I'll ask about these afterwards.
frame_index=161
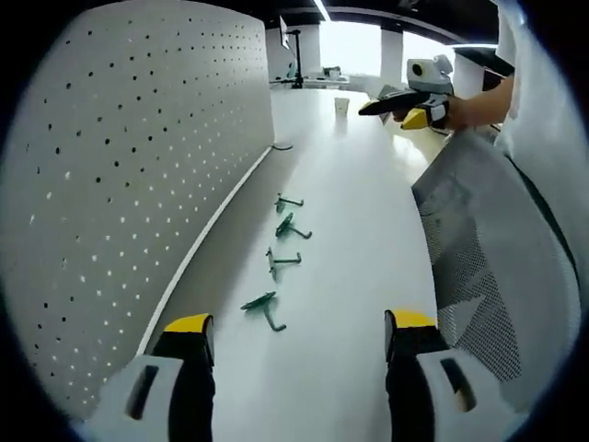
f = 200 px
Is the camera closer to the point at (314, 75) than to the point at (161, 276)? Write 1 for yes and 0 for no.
0
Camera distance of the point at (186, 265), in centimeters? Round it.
25 cm
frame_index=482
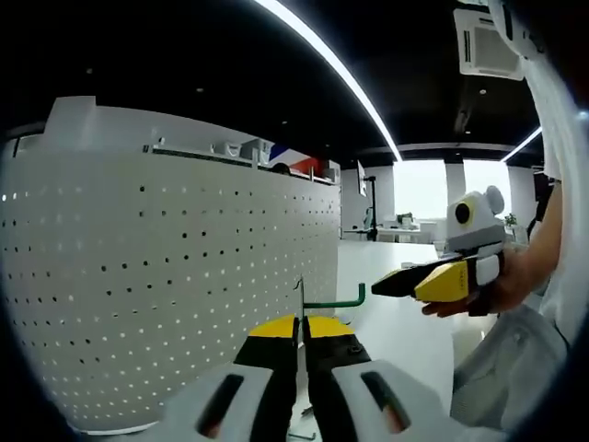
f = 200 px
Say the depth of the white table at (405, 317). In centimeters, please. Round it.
47 cm
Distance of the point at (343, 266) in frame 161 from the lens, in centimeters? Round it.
25 cm
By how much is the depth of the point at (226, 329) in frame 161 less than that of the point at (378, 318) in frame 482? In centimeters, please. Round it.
30 cm
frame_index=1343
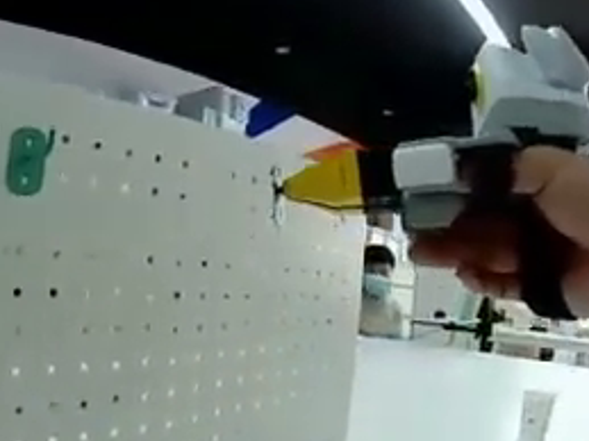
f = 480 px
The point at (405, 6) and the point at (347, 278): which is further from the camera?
The point at (405, 6)
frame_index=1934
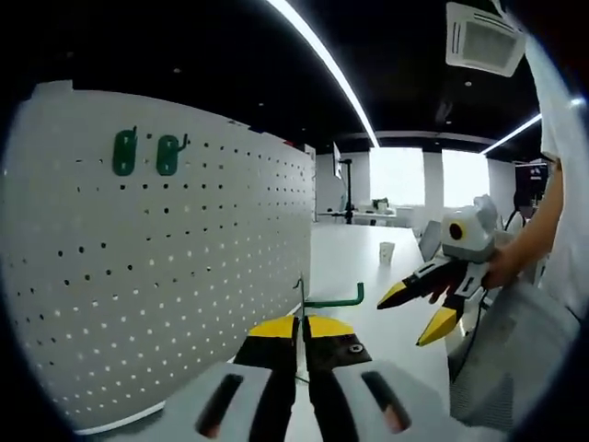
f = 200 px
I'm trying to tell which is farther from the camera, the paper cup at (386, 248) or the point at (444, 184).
The point at (444, 184)
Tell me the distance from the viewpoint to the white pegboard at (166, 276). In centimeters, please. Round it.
17 cm
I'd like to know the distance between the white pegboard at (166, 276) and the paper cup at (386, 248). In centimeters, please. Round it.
79 cm
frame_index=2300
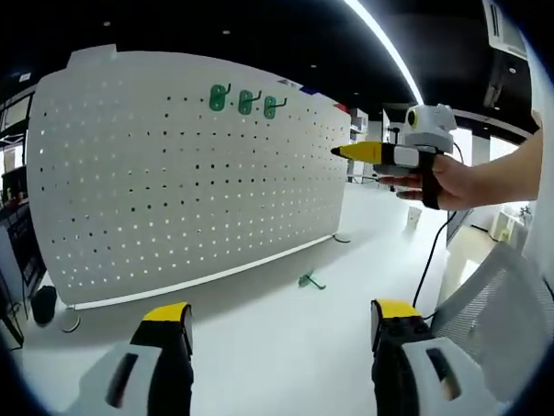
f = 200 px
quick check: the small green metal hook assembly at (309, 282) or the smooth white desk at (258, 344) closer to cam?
The smooth white desk
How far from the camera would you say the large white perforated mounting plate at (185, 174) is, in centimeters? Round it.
26 cm
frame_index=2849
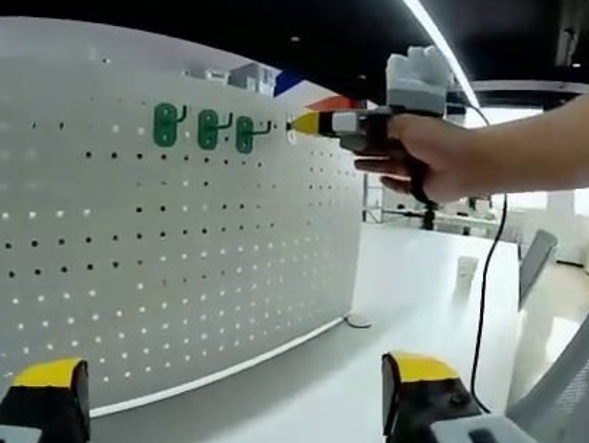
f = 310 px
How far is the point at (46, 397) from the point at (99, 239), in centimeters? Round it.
21 cm
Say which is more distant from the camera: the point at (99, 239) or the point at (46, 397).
The point at (99, 239)
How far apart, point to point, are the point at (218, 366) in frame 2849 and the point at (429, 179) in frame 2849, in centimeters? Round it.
34 cm
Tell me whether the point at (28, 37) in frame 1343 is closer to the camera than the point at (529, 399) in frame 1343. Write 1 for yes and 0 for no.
0
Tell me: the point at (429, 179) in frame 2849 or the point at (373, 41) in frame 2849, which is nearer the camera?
The point at (429, 179) in frame 2849
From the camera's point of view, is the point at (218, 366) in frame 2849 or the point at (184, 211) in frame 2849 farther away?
The point at (218, 366) in frame 2849
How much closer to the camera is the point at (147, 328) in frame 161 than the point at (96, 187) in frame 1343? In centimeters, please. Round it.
14 cm
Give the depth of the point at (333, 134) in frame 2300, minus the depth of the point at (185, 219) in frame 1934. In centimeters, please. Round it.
27 cm
